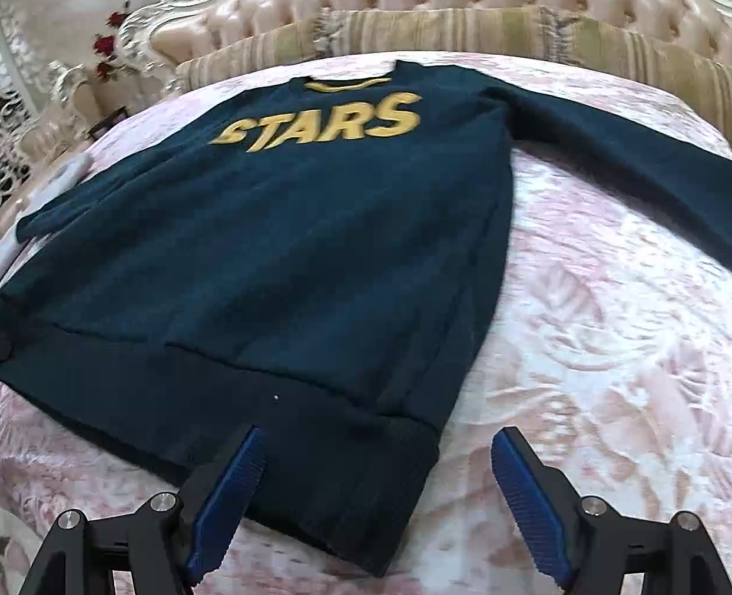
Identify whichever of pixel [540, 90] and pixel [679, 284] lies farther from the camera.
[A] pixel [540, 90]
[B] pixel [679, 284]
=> [A]
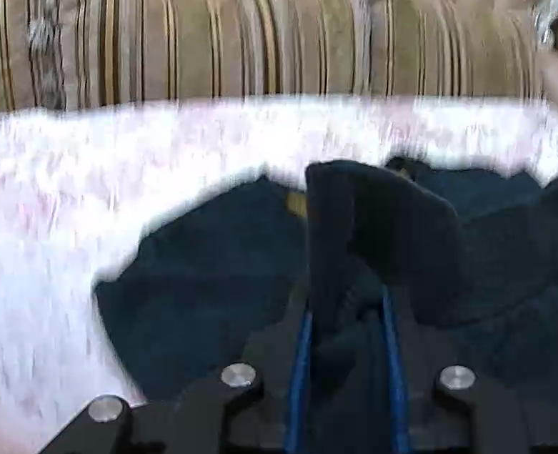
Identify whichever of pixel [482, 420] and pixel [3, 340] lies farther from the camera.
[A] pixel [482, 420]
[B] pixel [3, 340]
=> [B]
